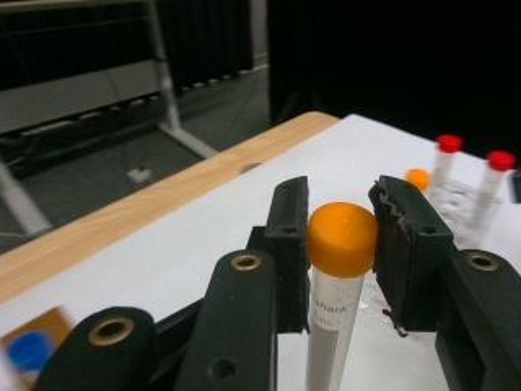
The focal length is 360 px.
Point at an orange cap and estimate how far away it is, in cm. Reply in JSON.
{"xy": [341, 232], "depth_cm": 8.7}
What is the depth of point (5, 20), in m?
1.454
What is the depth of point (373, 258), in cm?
9.2
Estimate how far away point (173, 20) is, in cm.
205.8
